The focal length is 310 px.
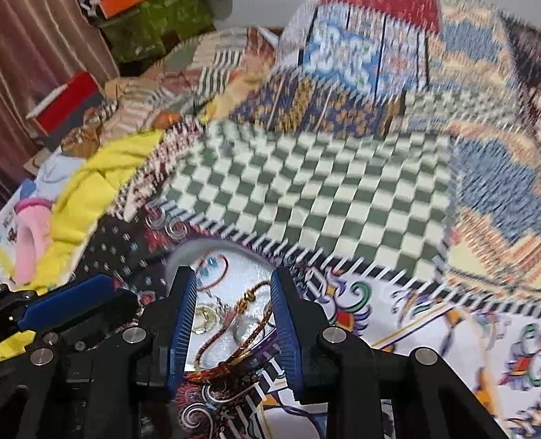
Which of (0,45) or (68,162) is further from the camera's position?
(0,45)

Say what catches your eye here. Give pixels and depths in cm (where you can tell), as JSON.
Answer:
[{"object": "tray", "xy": [218, 250], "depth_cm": 22.4}, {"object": "gold clasp", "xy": [249, 296], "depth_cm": 19.6}, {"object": "bangle", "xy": [239, 353]}]

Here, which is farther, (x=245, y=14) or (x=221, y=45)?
(x=245, y=14)

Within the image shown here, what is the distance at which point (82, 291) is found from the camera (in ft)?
0.45

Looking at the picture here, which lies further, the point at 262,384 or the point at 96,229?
the point at 96,229

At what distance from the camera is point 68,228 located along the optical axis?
37.1 centimetres

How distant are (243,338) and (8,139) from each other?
1653mm

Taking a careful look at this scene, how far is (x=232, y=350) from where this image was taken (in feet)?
0.56

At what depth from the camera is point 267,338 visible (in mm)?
171

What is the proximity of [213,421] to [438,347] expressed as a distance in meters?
0.15

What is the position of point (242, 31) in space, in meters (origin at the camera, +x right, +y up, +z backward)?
(-0.073, 0.590, -0.840)

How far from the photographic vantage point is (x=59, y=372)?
0.06 metres

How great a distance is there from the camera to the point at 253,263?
209mm

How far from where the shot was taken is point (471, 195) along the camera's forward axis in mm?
209

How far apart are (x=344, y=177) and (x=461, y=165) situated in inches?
4.33

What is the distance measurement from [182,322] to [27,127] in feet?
5.59

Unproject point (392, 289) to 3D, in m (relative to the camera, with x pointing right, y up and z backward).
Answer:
(0.078, -0.044, -0.181)

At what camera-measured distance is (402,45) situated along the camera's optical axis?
0.44 meters
